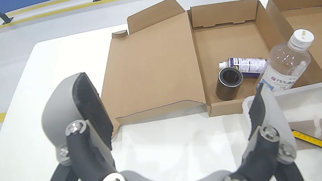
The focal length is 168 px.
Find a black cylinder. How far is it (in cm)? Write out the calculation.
Position in the image: (228, 83)
Endpoints: (217, 82), (240, 86)
Size in pixels = sqrt((240 - 217)^2 + (86 - 82)^2) = 23 px
Physical size: about 4.8 cm
Depth = focal length * physical size / size in pixels = 168 * 4.8 / 23 = 35.1 cm
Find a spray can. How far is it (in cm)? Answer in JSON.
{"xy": [245, 65], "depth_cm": 39.8}
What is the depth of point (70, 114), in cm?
9.4
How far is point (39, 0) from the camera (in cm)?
228.3
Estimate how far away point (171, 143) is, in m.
0.364
